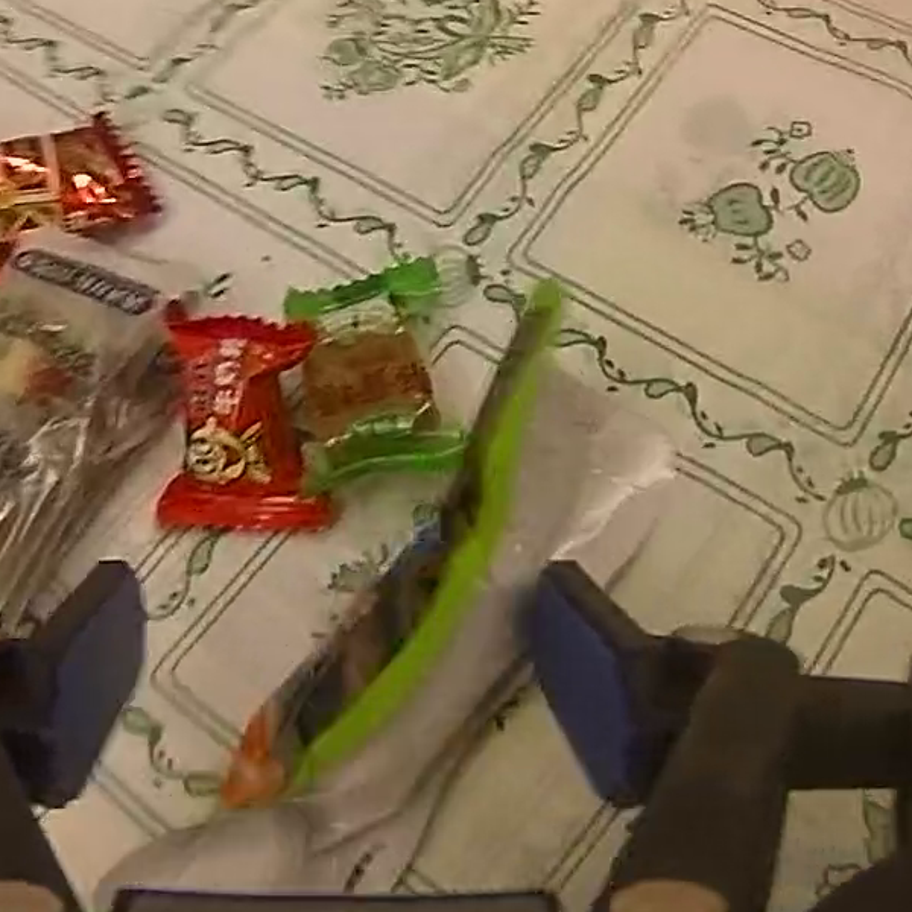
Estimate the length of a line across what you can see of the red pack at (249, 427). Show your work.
Real span: about 3.6 cm
Edge pixels: (244, 527), (255, 318)
Span in the image = sqrt((255 - 244)^2 + (527 - 318)^2) = 209 px
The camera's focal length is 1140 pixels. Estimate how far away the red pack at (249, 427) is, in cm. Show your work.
Distance = focal length * real span / span in the image = 1140 * 3.6 / 209 = 19.6 cm
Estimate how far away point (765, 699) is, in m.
0.086
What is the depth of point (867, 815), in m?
0.149
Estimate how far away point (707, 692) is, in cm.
8.8
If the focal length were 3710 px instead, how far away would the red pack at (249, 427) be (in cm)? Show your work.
Distance = focal length * real span / span in the image = 3710 * 3.6 / 209 = 63.9 cm
